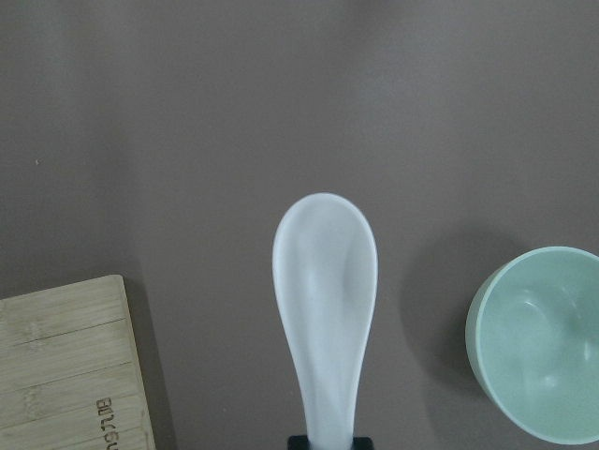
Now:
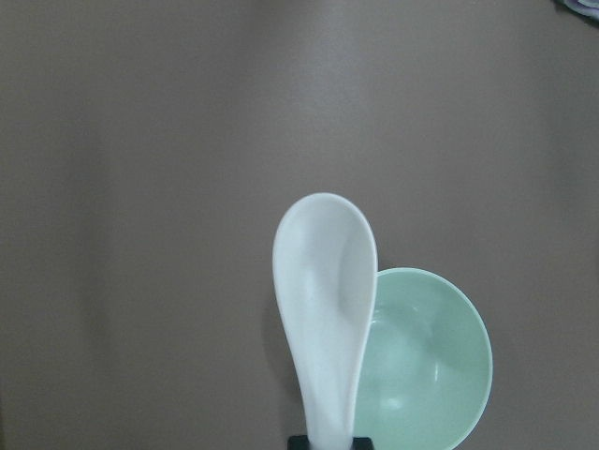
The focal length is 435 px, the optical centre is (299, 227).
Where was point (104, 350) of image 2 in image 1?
[255, 330]
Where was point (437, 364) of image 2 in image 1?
[587, 343]
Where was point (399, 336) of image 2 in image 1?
[541, 315]
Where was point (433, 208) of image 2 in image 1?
[570, 181]
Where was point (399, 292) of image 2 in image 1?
[546, 271]
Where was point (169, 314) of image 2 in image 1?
hidden
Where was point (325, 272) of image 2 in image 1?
moved
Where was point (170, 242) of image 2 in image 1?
hidden
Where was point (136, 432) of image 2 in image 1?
[290, 408]
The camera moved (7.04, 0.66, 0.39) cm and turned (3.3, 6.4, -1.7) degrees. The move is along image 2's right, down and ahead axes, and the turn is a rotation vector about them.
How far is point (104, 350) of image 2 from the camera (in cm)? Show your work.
Same point in image 1: (255, 330)
Lens distortion: small
With the camera's turn undone = (255, 330) rotated by (-3.3, -6.4, 1.7) degrees = (200, 357)
Parallax in x = 200 − 104 = 96 px
Pixels from centre = 200 − 299 = -99 px
Depth = (focal length × move right − pixels from centre × move ahead) ÷ parallax = (435 × 7.04 − (-99) × 0.39) ÷ 96 = (3062.4 − (-38.61)) ÷ 96 = 3101.01 ÷ 96 = 32.3 cm
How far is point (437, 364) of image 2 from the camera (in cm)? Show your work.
Same point in image 1: (587, 343)
Lens distortion: small
With the camera's turn undone = (587, 343) rotated by (-3.3, -6.4, 1.7) degrees = (522, 369)
Parallax in x = 522 − 437 = 85 px
Pixels from centre = 522 − 299 = 223 px
Depth = (focal length × move right − pixels from centre × move ahead) ÷ parallax = (435 × 7.04 − 223 × 0.39) ÷ 85 = (3062.4 − 86.97) ÷ 85 = 2975.43 ÷ 85 = 35.0 cm
